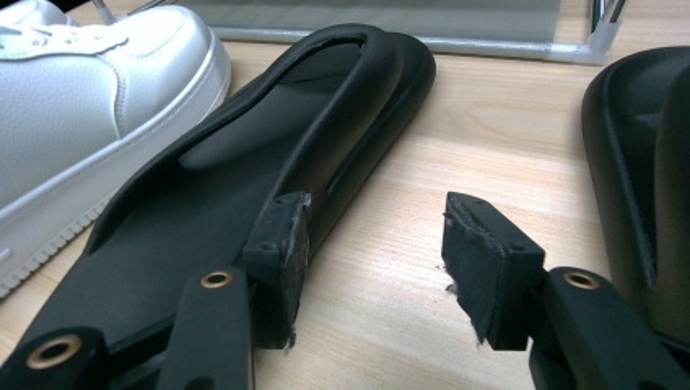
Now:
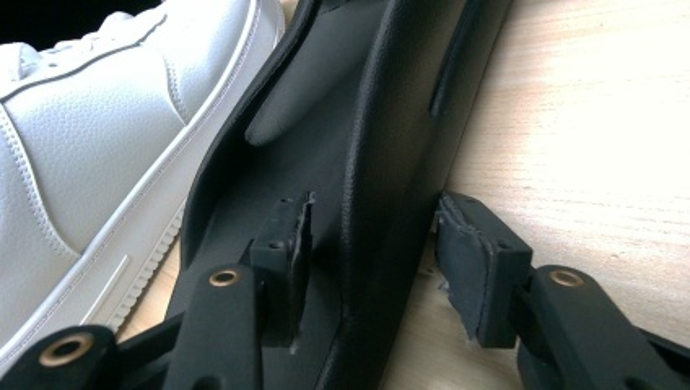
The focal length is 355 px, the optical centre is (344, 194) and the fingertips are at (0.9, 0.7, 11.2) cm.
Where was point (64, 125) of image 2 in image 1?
out of view
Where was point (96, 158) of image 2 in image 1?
[18, 145]
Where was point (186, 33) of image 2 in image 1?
[144, 59]
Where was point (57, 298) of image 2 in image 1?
out of view
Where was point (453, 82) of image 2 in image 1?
[351, 167]
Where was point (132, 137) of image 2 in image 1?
[63, 135]
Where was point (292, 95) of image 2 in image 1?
[229, 139]
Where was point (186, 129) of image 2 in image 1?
[118, 142]
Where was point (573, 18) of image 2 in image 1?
[437, 151]
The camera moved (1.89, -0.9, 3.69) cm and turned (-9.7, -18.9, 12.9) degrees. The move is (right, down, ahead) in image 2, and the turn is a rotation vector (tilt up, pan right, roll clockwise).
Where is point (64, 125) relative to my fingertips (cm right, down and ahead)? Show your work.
Match in image 1: out of view, so can't triangulate
Estimated depth ≈ 15.4 cm
Right of the camera ≈ -12.3 cm
Down from the camera ≈ -3.0 cm
Offset = (right, down, depth) - fingertips = (-12.3, -3.0, 15.4) - (0.9, 0.7, 11.2) = (-13.2, -3.7, 4.2) cm
Between the fingers? no
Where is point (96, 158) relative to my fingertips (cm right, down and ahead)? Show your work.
Match in image 1: (18, 145)
Lens distortion: small
Corrected for the turn = (18, 145) rotated by (9.7, 18.9, -12.9) degrees = (176, 148)
Disparity in x = 176 - 96 = 80 px
Pixels from centre = 176 - 344 = -168 px
Depth = (focal length * move right - pixels from centre * move ahead) / disparity = (355 * 1.89 - (-168) * 3.69) / 80 = (670.95 - (-619.92)) / 80 = 1290.87 / 80 = 16.1 cm
Right of the camera ≈ -11.4 cm
Down from the camera ≈ -1.7 cm
Offset = (right, down, depth) - fingertips = (-11.4, -1.7, 16.1) - (0.9, 0.7, 11.2) = (-12.3, -2.4, 4.9) cm
Between the fingers? no
